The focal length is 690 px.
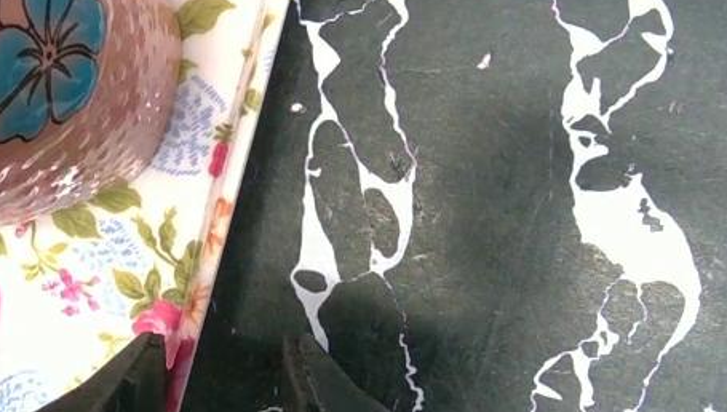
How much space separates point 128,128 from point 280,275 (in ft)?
0.16

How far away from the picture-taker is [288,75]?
0.15 metres

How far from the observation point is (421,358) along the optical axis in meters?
0.15

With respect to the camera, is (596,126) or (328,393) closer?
(328,393)

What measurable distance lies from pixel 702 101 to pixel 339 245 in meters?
0.07

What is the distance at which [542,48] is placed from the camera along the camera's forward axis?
144 millimetres

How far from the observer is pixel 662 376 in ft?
0.46

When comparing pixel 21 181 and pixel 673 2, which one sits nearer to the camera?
pixel 21 181

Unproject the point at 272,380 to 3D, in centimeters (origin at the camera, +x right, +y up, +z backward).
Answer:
(-2.1, -3.9, -15.1)

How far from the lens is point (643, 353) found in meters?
0.14

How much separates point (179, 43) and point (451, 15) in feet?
0.19

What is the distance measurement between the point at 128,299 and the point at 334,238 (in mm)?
50

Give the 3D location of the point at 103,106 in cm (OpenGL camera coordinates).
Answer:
(-4.0, 1.5, -10.4)

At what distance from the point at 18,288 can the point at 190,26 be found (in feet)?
0.25

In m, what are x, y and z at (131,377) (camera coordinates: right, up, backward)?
(-0.039, -0.029, -0.109)

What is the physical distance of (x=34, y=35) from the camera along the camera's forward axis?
79mm

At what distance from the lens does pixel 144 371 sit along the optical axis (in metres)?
0.12

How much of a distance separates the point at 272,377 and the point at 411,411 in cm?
3.1

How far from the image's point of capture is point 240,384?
0.500ft

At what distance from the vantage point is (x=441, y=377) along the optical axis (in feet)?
0.48
